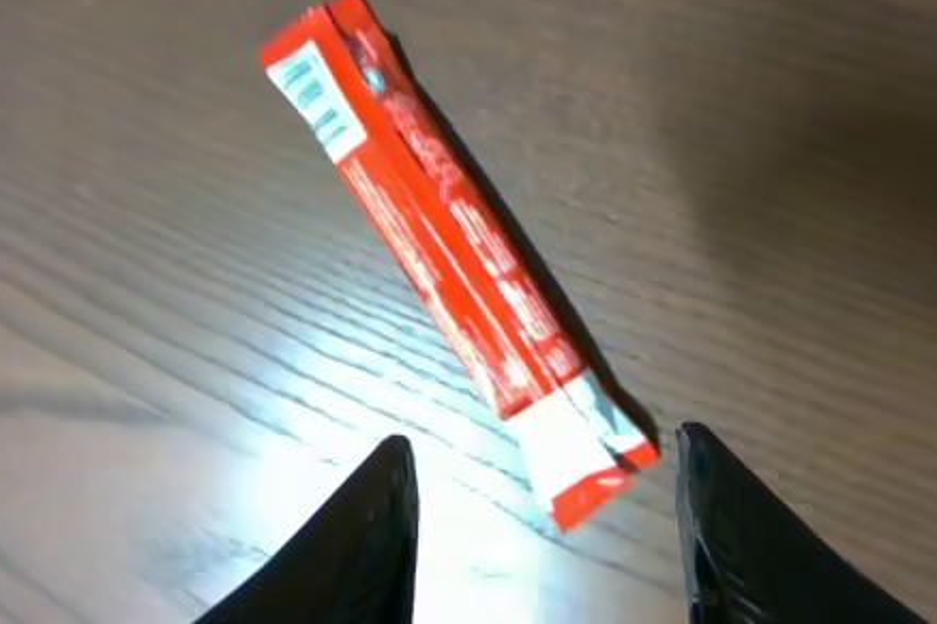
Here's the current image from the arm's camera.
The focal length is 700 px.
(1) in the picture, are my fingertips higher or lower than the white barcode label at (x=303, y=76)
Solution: lower
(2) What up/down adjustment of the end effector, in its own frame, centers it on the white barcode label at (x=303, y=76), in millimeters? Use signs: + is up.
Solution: 31
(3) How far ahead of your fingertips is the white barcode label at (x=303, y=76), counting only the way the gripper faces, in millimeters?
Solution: 123
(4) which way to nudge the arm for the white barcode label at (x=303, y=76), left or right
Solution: left
